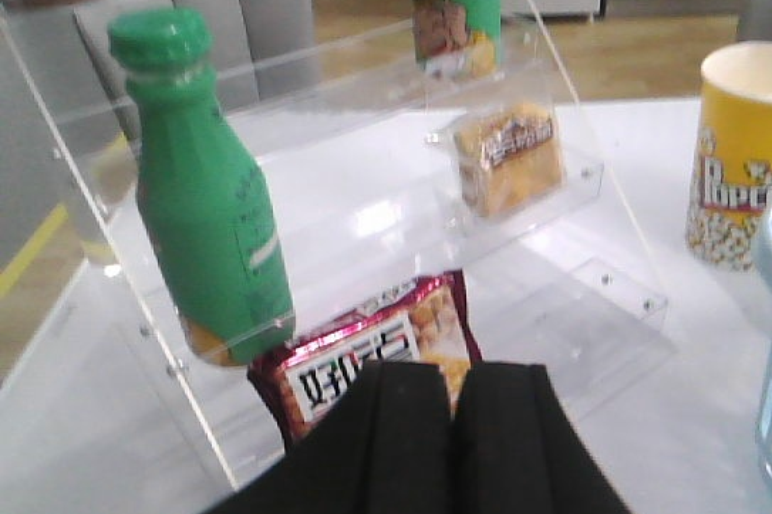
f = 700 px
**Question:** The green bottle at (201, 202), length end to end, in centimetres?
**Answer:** 19.0 cm

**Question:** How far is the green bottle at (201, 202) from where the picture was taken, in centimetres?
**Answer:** 34.5 cm

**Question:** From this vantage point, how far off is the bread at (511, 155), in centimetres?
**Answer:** 49.1 cm

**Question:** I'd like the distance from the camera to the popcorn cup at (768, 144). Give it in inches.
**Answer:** 21.2 in

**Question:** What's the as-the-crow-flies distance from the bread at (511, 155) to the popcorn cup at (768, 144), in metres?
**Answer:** 0.206 m

